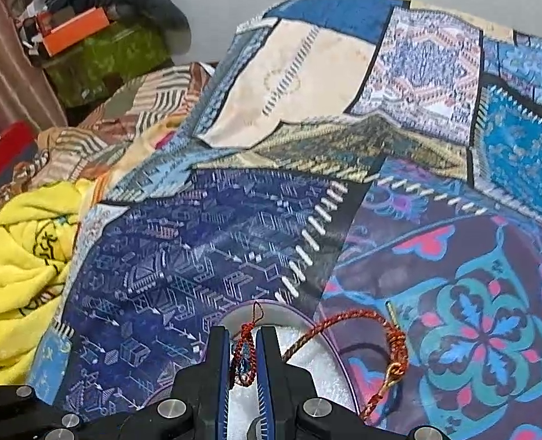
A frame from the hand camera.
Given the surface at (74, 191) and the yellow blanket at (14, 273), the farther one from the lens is the surface at (74, 191).
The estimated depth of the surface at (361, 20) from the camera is 21 in.
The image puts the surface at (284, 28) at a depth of 21 in.
